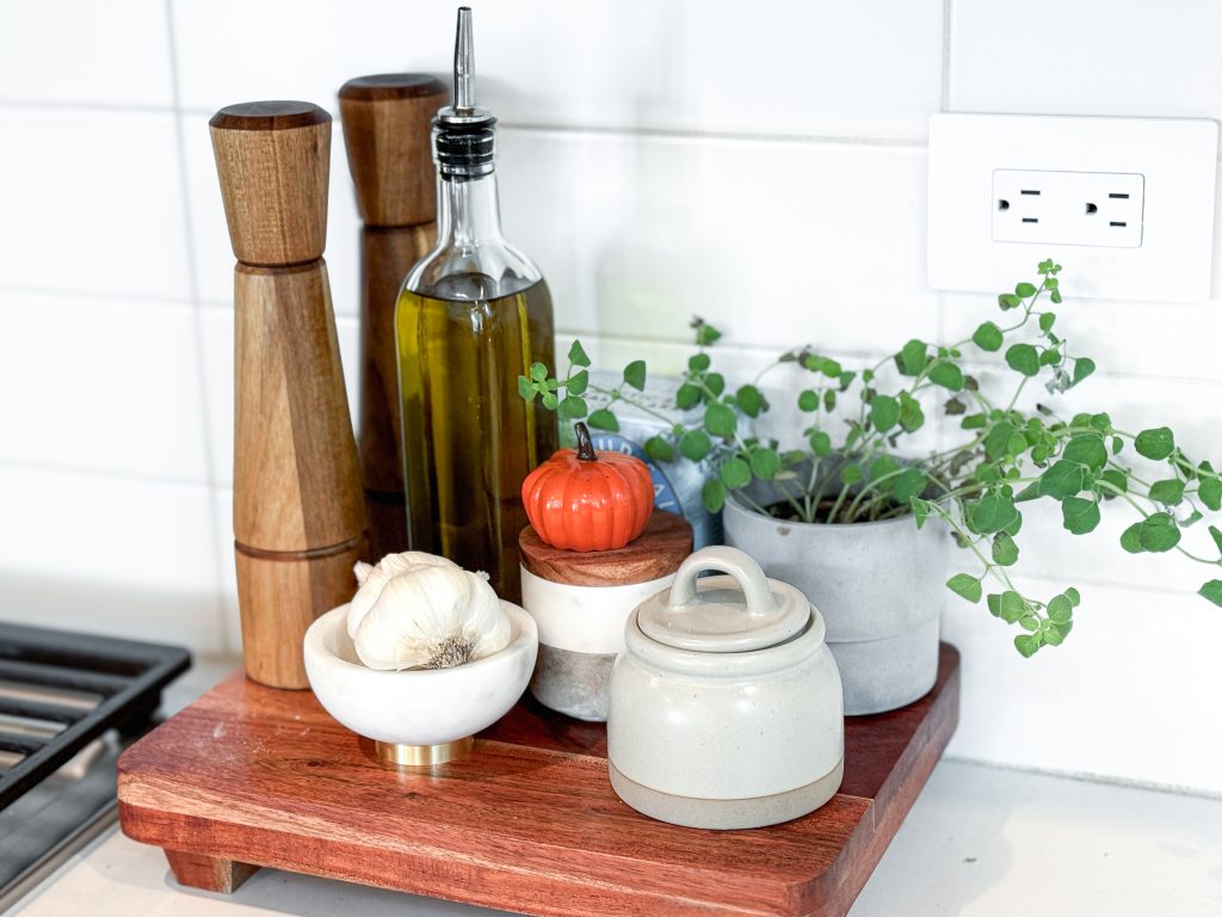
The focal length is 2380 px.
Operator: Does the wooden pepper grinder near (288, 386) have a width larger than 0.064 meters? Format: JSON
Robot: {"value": false}
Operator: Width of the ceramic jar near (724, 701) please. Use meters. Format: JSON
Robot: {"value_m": 0.080}
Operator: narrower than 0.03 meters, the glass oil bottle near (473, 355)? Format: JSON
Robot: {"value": false}
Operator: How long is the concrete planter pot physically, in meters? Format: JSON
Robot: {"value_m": 0.097}
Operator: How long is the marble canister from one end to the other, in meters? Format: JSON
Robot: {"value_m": 0.084}
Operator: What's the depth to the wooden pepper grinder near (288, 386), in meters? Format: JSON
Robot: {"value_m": 0.918}
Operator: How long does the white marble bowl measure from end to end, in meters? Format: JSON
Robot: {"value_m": 0.079}
